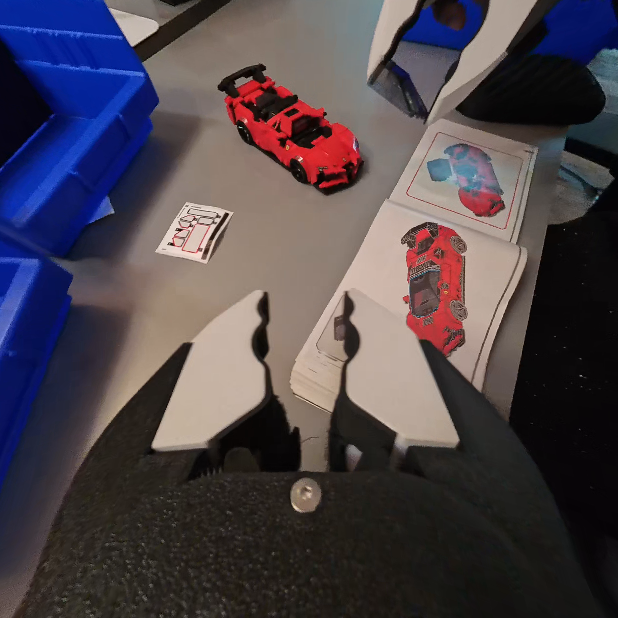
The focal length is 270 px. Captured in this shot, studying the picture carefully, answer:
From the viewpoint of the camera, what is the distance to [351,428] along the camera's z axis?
0.073 meters

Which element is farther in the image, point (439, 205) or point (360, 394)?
point (439, 205)

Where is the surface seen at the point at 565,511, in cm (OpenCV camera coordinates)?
(17.1, 13.5, 17.7)

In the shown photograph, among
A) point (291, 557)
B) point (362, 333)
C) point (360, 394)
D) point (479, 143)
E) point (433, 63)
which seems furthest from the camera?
point (433, 63)

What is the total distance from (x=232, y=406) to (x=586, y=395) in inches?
10.47

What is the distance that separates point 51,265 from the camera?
0.181m

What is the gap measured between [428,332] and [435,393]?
15.1 centimetres

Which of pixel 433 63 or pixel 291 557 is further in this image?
pixel 433 63

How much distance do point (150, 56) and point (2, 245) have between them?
1.345 ft

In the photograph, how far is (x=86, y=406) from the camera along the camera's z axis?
0.638 ft

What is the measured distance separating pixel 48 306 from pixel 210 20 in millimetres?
535

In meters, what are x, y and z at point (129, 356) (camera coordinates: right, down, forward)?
(-0.143, 0.039, 0.210)

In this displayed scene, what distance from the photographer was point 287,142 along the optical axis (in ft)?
0.902

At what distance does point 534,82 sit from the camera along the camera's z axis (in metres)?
0.334

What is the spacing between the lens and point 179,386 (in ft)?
0.251

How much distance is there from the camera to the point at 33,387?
0.604ft

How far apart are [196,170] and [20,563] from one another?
342 mm

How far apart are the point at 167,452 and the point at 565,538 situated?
3.15 inches

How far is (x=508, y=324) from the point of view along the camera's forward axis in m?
0.223

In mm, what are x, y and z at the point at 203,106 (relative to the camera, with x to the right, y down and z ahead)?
(-137, -261, 344)

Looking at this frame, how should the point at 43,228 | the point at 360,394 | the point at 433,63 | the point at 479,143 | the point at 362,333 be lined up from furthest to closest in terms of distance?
the point at 433,63 → the point at 479,143 → the point at 43,228 → the point at 362,333 → the point at 360,394

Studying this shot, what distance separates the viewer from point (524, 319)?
0.225m

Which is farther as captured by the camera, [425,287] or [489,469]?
[425,287]
